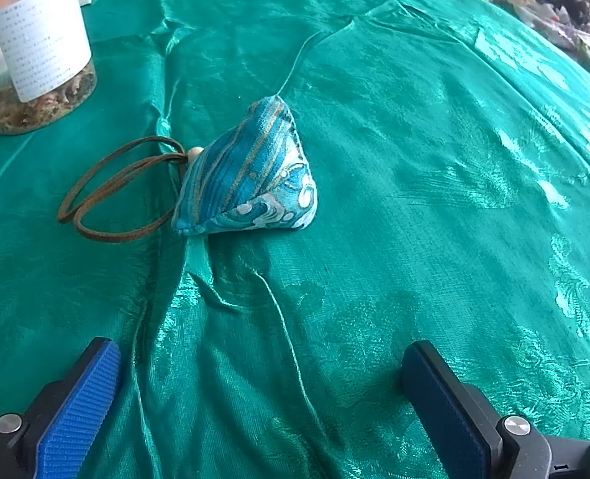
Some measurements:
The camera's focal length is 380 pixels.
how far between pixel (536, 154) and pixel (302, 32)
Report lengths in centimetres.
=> Approx. 18.4 centimetres
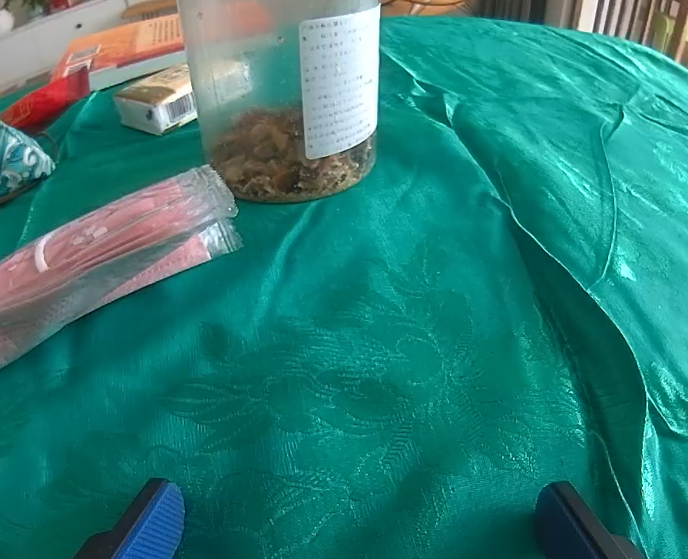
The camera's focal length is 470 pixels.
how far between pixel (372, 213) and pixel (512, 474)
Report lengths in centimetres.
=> Approx. 11.6 centimetres
